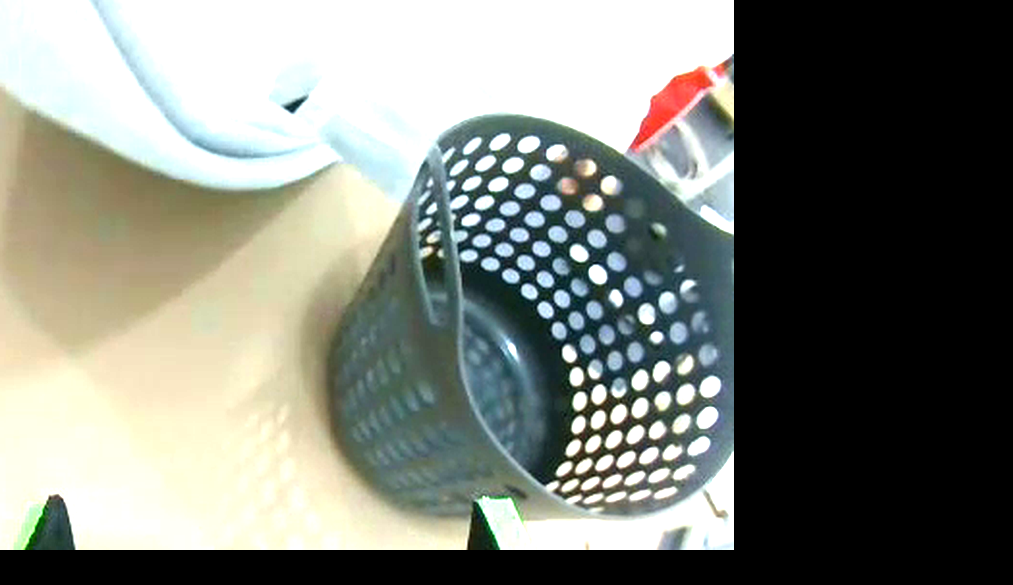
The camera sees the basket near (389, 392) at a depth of 0.375m.
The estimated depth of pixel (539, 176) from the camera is 0.447m.
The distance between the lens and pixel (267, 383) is 0.486m.
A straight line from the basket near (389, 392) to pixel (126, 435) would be 0.184m long.
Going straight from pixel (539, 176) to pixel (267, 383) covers 0.235m.
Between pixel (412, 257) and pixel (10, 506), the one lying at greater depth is pixel (10, 506).
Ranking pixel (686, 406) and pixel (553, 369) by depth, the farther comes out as pixel (553, 369).
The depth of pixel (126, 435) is 0.433m.
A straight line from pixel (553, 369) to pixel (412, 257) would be 0.282m long.
